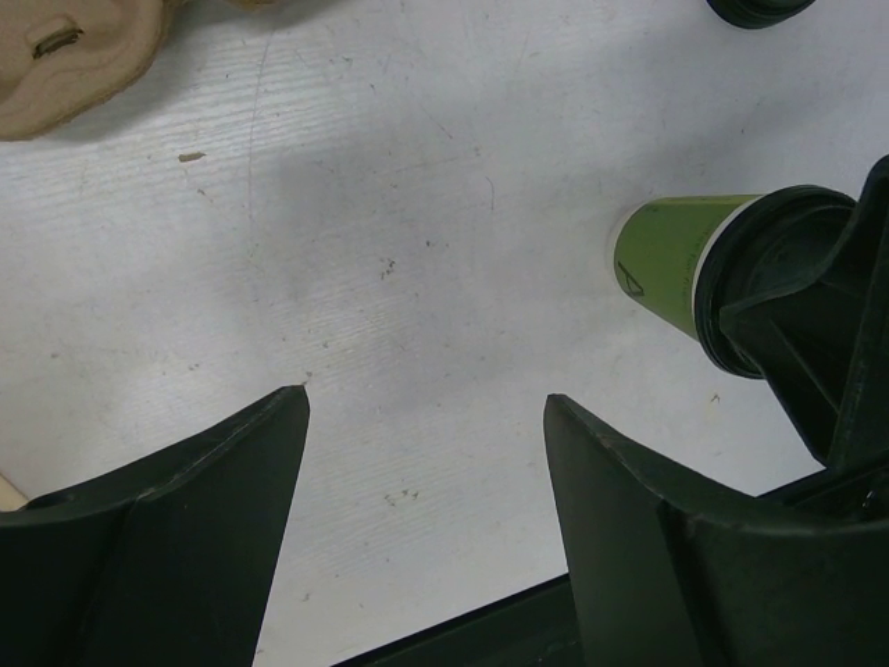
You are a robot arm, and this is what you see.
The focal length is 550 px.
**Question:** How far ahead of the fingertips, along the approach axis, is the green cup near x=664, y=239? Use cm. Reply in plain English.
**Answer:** In the pointing direction, the distance still to close between the jaws and the green cup near x=664, y=239 is 13.6 cm.

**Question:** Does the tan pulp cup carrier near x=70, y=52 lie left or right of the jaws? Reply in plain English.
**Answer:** The side of the gripper that the tan pulp cup carrier near x=70, y=52 is on is the left.

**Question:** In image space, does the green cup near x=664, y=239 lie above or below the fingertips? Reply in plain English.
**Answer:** The green cup near x=664, y=239 appears above the fingertips in the photo.

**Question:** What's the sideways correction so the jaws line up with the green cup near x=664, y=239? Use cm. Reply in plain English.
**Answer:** The side-to-side move that centers the gripper on the green cup near x=664, y=239 is 11.7 cm to the right.

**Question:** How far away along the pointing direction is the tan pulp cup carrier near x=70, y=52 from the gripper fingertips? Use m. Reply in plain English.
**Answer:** The approach-axis offset between the TCP and the tan pulp cup carrier near x=70, y=52 is 0.124 m.

